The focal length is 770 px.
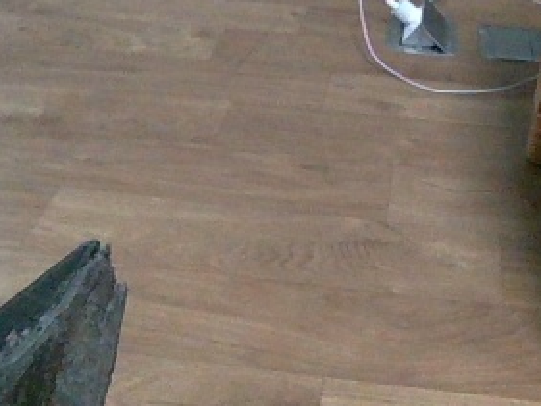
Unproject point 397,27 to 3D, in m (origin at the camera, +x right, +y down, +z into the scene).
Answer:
(0.222, -0.305, 1.306)

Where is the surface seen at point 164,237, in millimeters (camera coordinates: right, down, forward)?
(-121, 38, 924)

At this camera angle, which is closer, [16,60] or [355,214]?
[355,214]

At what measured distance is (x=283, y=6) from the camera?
137.9 centimetres

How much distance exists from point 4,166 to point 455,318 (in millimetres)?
609

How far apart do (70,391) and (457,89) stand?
1122 mm

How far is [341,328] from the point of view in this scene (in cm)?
80.5

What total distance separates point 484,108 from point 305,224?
0.364 metres

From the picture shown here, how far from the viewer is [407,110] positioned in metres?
1.108

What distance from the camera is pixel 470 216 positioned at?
3.040 ft

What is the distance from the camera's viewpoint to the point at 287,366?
772mm

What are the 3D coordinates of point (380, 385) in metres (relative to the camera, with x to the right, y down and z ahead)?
(0.106, 0.173, 0.746)

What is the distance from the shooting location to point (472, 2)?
1.386 meters

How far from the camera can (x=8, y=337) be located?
3.24 inches

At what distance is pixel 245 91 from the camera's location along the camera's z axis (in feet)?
3.805

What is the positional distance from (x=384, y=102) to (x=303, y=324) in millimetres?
438

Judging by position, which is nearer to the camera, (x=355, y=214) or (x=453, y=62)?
(x=355, y=214)

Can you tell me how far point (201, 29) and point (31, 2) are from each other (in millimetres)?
335

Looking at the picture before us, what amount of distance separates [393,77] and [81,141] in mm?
473

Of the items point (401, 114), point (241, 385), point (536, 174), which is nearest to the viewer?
point (241, 385)

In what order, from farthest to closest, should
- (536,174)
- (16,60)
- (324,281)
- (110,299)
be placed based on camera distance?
(16,60), (536,174), (324,281), (110,299)

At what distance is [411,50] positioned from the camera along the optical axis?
49.01 inches
